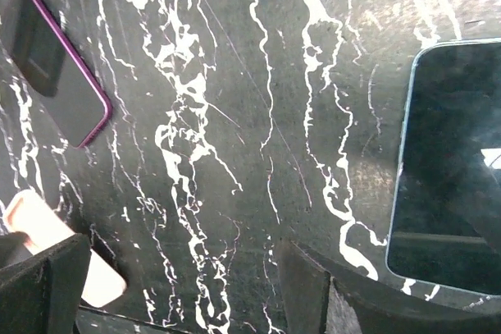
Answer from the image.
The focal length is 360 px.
(1) how far is the hand from the phone located at (471, 200) at the finger tips
Solution: About 179 millimetres.
